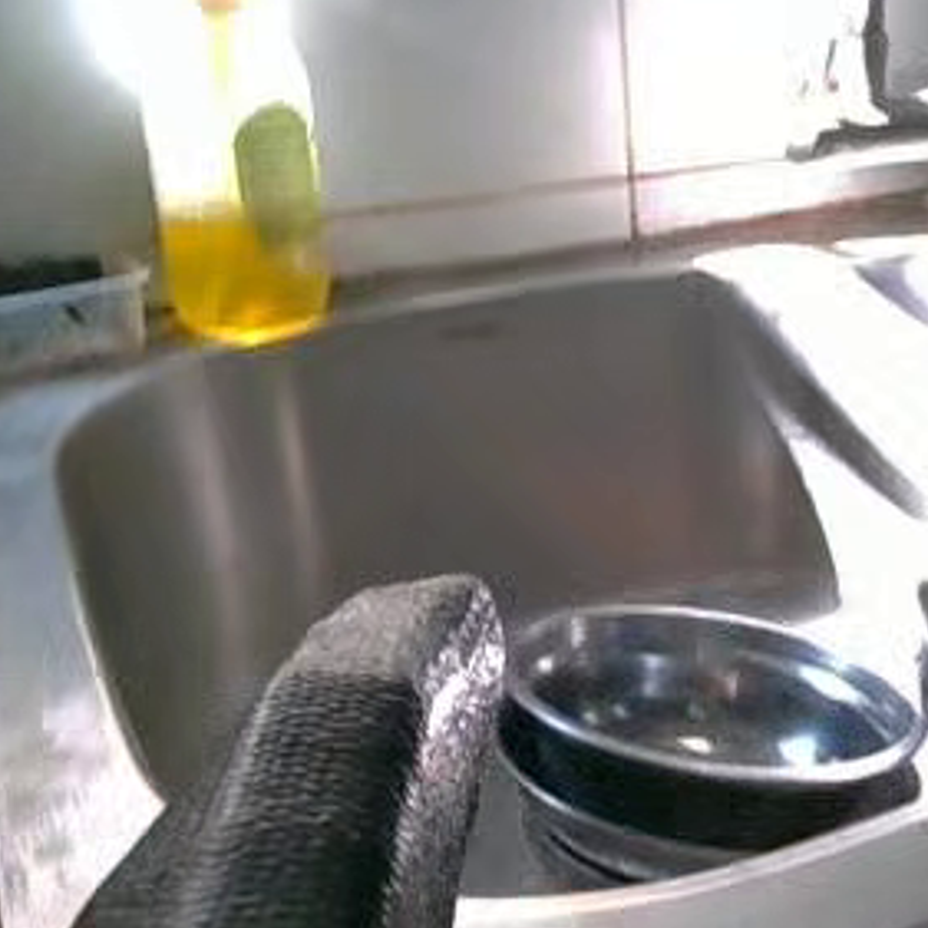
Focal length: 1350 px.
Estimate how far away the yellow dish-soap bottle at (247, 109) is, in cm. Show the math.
Actual span ≈ 6.8 cm
Opposite edges: (147, 123), (308, 101)
Span in pixels = √((308 - 147)² + (123 - 101)²) = 162 px
Depth = focal length × actual span / span in pixels = 1350 × 6.8 / 162 = 56.7 cm
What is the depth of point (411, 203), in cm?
68.5
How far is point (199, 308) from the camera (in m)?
0.599
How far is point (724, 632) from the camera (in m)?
0.574
